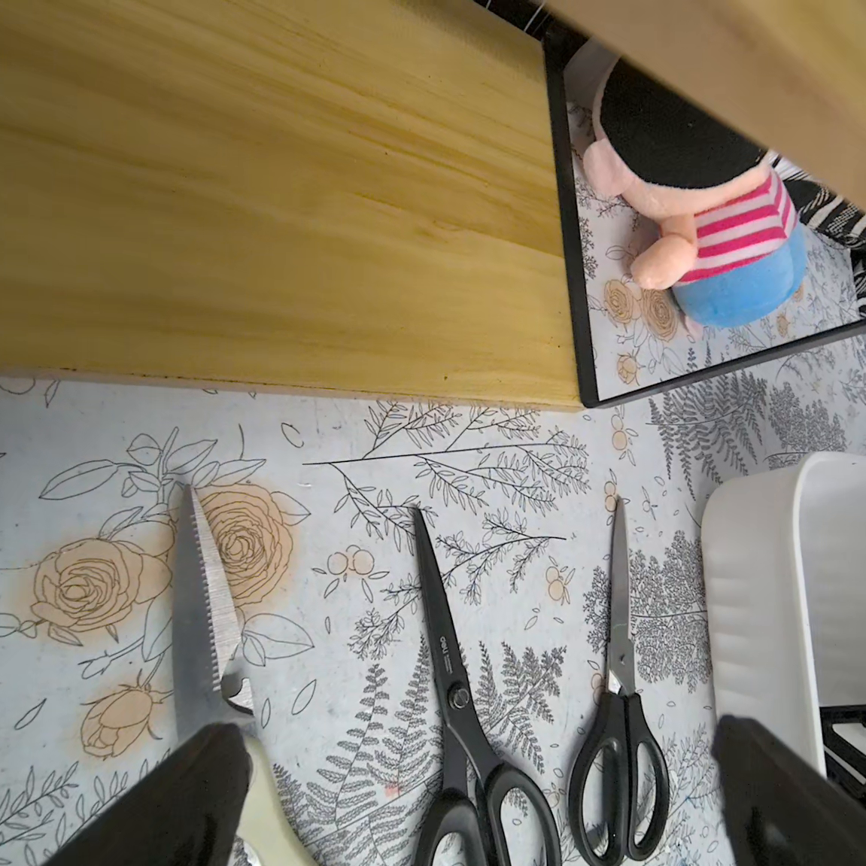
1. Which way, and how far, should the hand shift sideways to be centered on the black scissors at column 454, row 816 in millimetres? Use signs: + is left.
6
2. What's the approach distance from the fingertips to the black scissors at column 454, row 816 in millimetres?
58
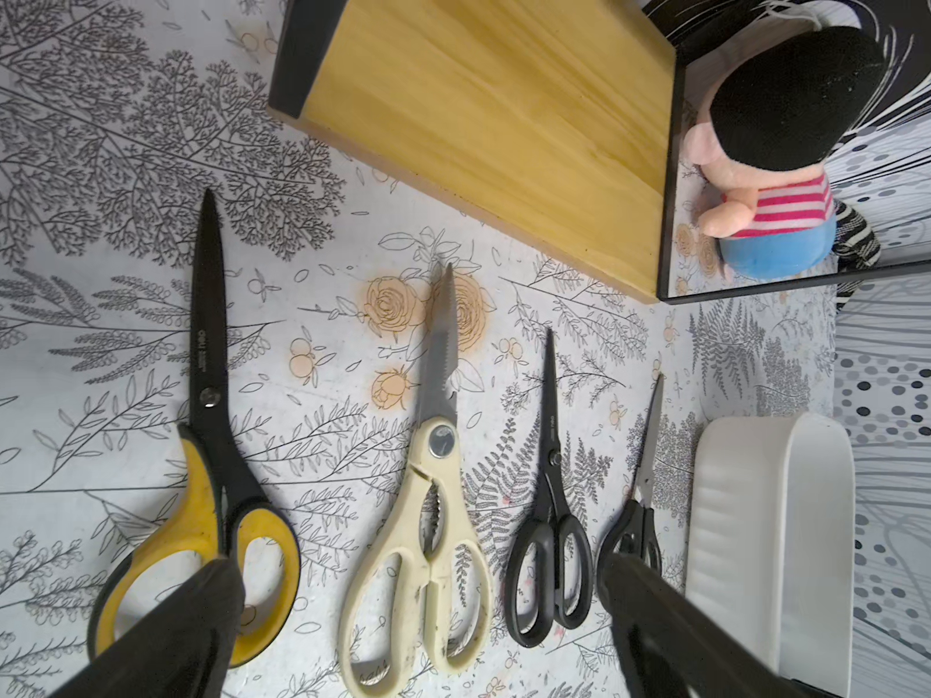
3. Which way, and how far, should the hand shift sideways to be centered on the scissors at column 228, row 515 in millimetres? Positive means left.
71
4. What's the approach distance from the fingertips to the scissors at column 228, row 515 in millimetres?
45
